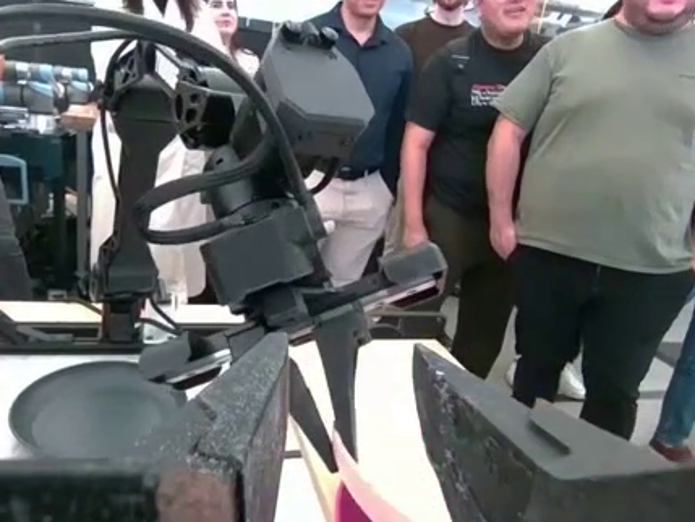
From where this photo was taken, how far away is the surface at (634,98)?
approximately 4.2 feet
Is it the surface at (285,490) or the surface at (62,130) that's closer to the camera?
the surface at (285,490)
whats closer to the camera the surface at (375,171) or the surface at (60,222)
the surface at (375,171)
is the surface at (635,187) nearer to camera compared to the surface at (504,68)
yes
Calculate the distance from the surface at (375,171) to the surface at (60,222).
approximately 6.6 feet
